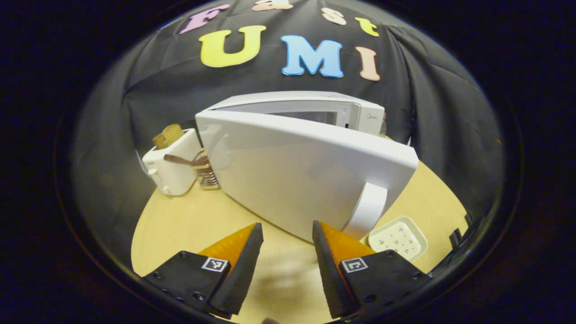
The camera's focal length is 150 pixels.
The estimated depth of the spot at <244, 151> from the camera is 21 centimetres.
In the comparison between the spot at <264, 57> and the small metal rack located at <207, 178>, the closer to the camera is the small metal rack located at <207, 178>.
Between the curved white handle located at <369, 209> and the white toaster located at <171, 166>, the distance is 47 centimetres.
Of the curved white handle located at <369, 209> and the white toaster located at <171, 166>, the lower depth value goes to the curved white handle.
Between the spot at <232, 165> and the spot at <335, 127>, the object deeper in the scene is the spot at <232, 165>.
